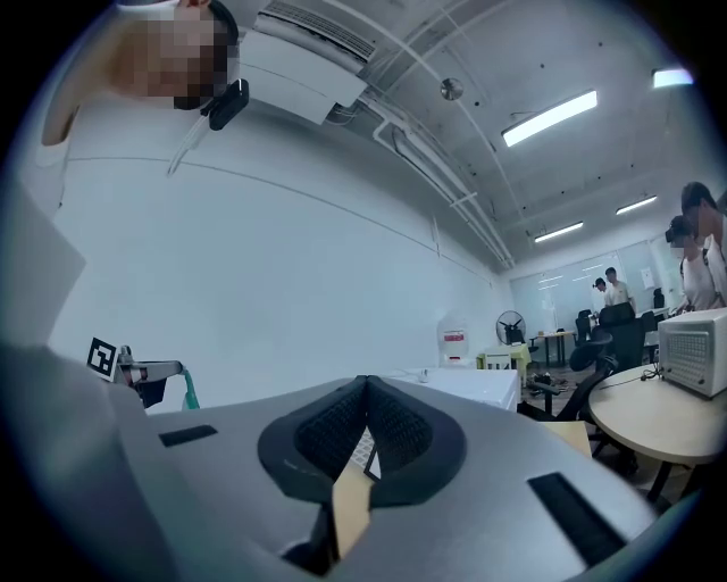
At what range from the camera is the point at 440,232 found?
2322 mm

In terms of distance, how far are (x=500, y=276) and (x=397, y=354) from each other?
4.892 meters

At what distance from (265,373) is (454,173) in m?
2.443

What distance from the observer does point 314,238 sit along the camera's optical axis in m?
1.085

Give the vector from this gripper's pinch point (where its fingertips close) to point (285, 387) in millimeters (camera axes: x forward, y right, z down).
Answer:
(680, -421, 443)

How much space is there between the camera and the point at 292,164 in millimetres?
1083

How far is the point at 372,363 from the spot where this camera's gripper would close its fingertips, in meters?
1.135

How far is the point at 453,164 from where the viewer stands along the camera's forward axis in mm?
1848

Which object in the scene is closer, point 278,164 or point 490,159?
point 278,164

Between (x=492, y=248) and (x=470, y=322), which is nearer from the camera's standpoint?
(x=470, y=322)

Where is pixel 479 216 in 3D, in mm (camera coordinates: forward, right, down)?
(2330, 1804, -1222)

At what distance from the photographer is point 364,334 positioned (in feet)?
3.821

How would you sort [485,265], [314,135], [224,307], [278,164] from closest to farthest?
1. [224,307]
2. [278,164]
3. [314,135]
4. [485,265]

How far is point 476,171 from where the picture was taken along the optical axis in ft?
7.840

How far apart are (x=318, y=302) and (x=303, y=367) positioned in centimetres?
38.3

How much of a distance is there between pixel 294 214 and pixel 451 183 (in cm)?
187.0

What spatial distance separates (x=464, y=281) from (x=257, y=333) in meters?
2.725

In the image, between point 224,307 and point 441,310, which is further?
point 441,310

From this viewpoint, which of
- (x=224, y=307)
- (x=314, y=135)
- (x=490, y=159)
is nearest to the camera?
(x=224, y=307)

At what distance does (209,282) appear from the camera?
2.197 ft

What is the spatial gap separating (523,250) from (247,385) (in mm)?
6036

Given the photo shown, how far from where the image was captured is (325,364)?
95.3cm

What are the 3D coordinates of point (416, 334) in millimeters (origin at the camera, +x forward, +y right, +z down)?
(1505, 446, 382)

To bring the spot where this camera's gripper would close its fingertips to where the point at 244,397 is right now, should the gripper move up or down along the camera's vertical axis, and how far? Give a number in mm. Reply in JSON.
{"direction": "down", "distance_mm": 455}

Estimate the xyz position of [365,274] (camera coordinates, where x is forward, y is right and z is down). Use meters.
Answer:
(1.289, -0.015, -0.138)

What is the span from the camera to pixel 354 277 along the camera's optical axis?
1.224m

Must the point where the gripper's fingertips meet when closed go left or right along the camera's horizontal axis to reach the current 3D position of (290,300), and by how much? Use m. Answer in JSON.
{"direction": "left", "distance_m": 0.423}
